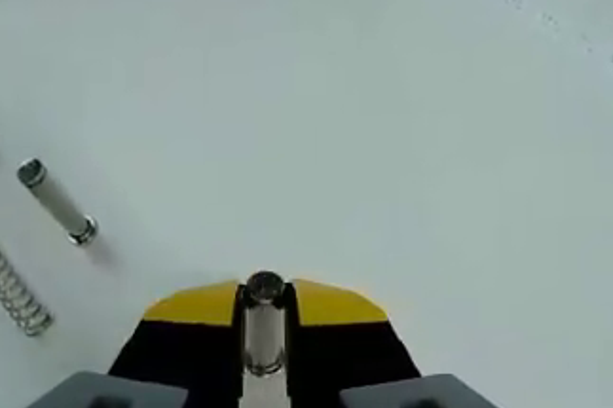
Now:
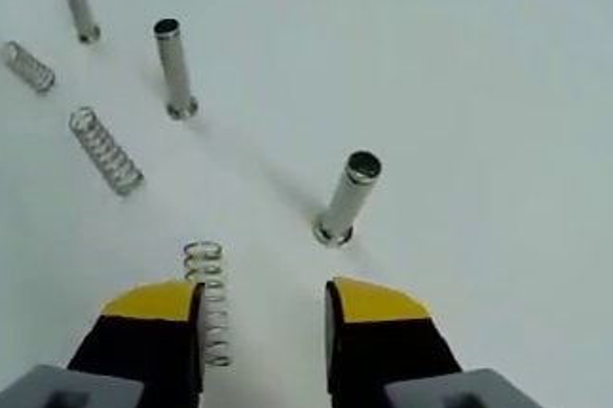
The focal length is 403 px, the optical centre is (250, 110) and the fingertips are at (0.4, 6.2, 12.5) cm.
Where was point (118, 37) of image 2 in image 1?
[19, 134]
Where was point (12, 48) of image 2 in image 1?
out of view
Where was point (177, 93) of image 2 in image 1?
[72, 222]
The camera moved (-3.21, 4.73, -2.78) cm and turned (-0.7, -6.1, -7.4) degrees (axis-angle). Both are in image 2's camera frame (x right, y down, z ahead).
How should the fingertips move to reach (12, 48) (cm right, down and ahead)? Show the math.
Same point in image 1: out of view, so can't triangulate
Depth by eye ≈ 24.0 cm
Right of the camera ≈ -16.4 cm
Down from the camera ≈ -4.2 cm
From the fingertips = (right, down, depth) − fingertips = (-16.4, -4.2, 24.0) − (0.4, 6.2, 12.5) = (-16.8, -10.4, 11.5) cm
Between the fingers? no
